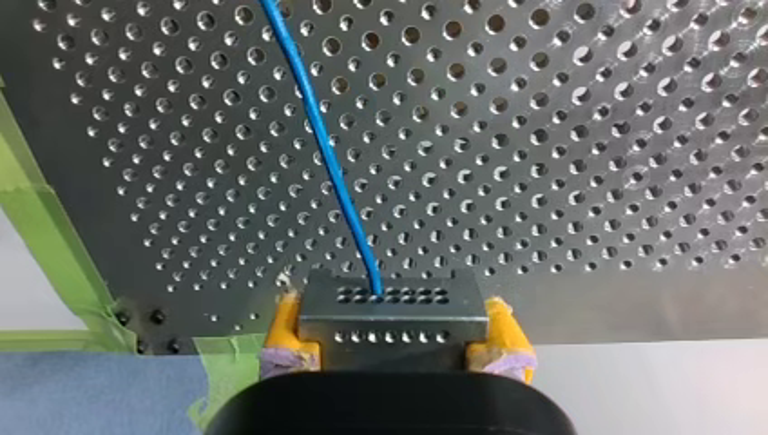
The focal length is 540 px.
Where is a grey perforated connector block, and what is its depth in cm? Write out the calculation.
Position in the image: (406, 330)
Endpoints: (299, 320), (486, 320)
Span in pixels = 486 - 299 = 187 px
Actual span ~ 4.0 cm
Depth = focal length * actual span / span in pixels = 540 * 4.0 / 187 = 11.6 cm
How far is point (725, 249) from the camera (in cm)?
31.3
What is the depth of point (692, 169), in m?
0.287
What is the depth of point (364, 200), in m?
0.321
